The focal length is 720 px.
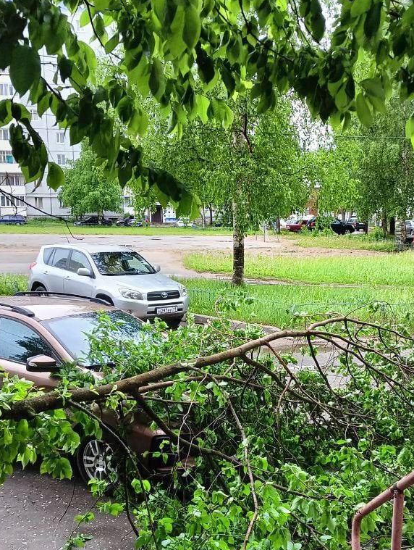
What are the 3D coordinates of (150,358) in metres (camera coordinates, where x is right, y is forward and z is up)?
(-0.43, 5.55, -0.65)

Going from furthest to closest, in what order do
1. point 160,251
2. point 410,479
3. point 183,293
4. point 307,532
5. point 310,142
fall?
point 160,251 > point 310,142 > point 183,293 > point 307,532 > point 410,479

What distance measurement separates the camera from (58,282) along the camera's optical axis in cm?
1617

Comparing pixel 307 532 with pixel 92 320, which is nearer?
pixel 307 532

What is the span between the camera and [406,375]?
6.10 meters

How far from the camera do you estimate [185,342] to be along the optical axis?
5869mm

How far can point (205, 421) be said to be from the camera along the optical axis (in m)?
5.43

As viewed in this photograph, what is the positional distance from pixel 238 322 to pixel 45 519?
244cm

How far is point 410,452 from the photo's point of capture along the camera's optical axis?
5342 mm

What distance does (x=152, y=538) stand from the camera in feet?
13.8

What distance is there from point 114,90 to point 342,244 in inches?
1589

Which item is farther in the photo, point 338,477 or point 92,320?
point 92,320

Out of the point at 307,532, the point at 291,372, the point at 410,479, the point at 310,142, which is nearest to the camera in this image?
the point at 410,479

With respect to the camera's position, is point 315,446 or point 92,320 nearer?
point 315,446

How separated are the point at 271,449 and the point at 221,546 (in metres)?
1.90

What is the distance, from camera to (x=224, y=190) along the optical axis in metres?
19.0

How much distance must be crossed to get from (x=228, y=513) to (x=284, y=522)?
41cm

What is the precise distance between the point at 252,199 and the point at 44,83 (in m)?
16.3

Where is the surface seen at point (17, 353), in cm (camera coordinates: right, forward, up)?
(-197, 754, -82)

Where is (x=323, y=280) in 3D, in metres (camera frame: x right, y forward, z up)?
(3.82, 23.31, -0.19)

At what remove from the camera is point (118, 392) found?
3851mm

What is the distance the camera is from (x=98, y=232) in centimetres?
2453

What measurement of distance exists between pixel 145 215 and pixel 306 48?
65.9 ft
